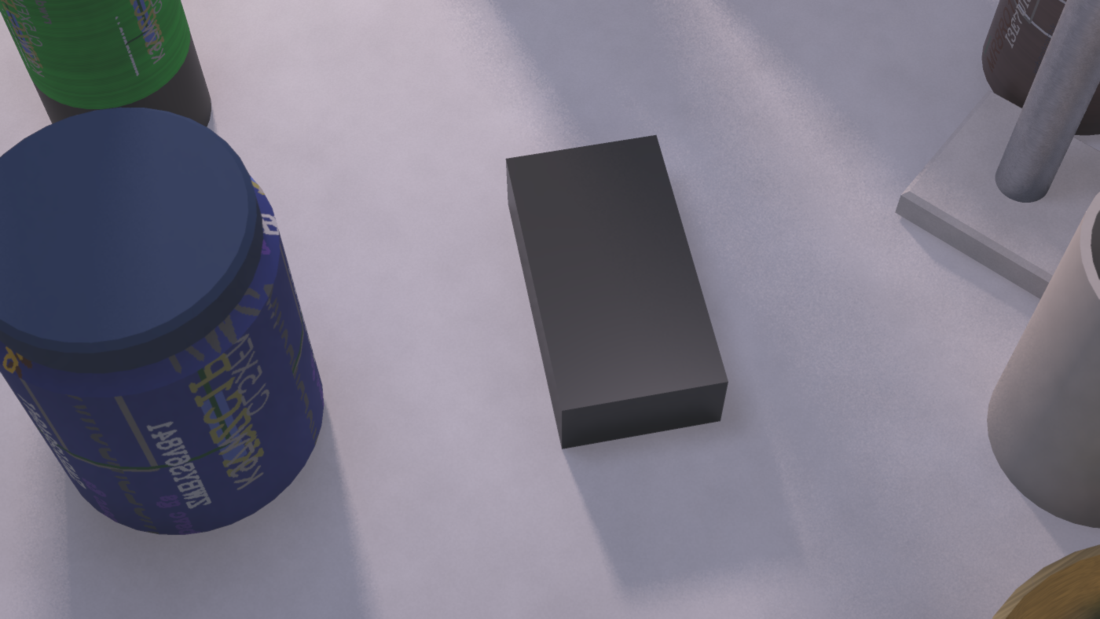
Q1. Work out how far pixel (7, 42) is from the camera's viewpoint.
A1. 60.7cm

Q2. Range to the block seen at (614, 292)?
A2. 50.9cm

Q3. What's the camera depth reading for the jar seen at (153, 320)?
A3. 39.6cm

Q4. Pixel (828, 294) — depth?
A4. 54.2cm

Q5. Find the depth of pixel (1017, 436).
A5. 48.6cm

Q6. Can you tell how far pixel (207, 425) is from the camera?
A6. 43.5cm

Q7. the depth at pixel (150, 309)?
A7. 39.8cm

